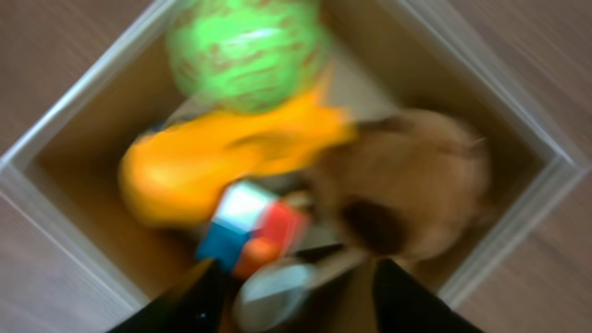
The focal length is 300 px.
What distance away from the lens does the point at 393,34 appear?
17.9 centimetres

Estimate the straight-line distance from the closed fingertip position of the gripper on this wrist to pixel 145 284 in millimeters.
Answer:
78

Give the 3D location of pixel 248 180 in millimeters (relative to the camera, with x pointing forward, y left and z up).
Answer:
(181, 27, -9)

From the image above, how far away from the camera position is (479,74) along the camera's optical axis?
0.152 m

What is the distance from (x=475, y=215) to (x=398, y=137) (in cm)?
5.0

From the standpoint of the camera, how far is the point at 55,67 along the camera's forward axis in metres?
0.222

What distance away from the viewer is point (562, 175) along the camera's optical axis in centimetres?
14.4

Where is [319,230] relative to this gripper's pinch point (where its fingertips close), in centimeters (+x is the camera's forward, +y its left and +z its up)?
(12.9, -2.0, -1.4)

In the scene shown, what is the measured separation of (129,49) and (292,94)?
0.240 ft

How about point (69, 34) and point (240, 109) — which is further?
point (69, 34)

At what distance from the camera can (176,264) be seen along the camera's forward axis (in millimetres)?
165

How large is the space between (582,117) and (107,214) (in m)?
0.349

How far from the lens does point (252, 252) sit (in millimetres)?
177

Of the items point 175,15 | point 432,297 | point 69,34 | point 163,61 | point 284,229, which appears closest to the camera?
point 432,297

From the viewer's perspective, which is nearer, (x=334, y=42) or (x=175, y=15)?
(x=175, y=15)

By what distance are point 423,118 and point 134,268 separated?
15.1cm

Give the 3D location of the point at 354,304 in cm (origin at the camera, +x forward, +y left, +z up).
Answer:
(20.0, -4.1, -9.4)

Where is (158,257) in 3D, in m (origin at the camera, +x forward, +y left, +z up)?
(0.156, 0.070, -0.048)

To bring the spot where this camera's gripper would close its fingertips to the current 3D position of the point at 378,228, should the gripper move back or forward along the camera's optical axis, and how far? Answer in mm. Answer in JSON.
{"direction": "forward", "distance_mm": 45}

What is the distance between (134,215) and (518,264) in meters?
0.289

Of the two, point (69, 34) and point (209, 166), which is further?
point (69, 34)

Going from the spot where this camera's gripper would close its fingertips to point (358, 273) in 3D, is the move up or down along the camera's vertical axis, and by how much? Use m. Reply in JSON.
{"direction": "down", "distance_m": 0.047}

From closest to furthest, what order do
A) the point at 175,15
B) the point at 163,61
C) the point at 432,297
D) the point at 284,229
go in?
the point at 432,297 < the point at 175,15 < the point at 163,61 < the point at 284,229

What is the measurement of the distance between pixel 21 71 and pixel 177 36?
173 mm

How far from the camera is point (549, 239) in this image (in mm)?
244

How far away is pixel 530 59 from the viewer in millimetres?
241

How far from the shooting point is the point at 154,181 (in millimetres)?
166
